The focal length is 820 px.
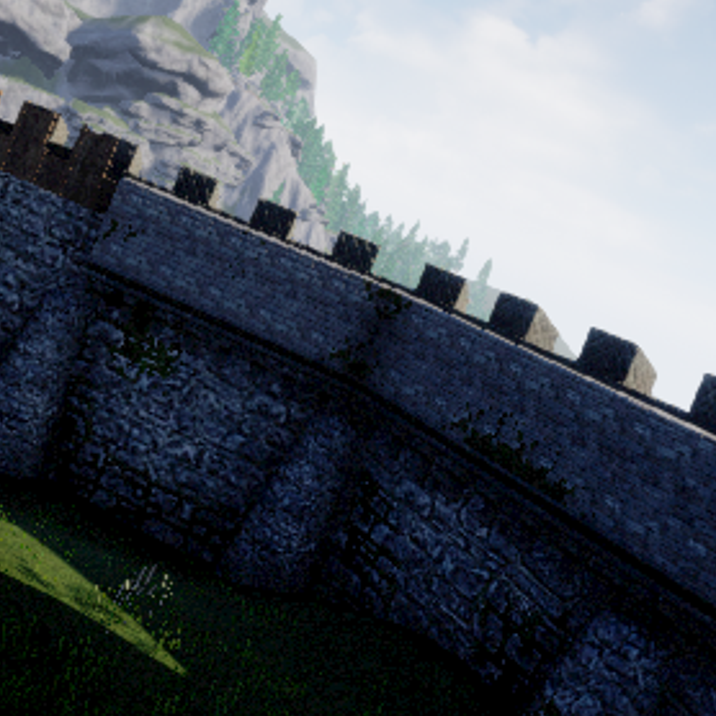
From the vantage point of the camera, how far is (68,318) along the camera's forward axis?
891 inches

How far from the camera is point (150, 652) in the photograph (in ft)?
48.1

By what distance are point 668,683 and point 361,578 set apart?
7.27 meters

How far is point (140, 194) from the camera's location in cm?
2212

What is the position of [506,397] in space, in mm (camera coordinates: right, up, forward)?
(3115, -679, 19603)

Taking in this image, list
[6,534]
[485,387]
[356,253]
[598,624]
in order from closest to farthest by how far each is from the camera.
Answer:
[6,534] < [598,624] < [485,387] < [356,253]

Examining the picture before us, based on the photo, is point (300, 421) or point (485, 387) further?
point (300, 421)

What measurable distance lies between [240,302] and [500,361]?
276 inches

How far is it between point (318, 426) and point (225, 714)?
945 centimetres

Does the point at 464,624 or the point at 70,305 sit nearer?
the point at 464,624

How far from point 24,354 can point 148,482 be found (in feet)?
16.5

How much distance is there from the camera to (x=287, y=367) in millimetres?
23170

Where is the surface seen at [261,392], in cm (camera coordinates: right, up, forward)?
(-277, -83, 2329)

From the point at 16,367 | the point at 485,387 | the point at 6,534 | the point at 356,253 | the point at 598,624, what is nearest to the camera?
the point at 6,534

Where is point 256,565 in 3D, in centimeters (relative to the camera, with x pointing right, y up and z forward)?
(-272, -499, 2203)

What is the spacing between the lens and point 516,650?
19.2 m

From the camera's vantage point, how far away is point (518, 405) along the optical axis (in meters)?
19.4

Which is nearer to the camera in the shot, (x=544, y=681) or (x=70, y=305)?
(x=544, y=681)

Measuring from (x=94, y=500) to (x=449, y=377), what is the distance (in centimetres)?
1078

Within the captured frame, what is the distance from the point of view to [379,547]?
862 inches

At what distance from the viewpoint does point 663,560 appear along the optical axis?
17017 mm

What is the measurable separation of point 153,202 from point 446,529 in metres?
11.1

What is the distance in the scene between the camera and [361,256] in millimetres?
26566
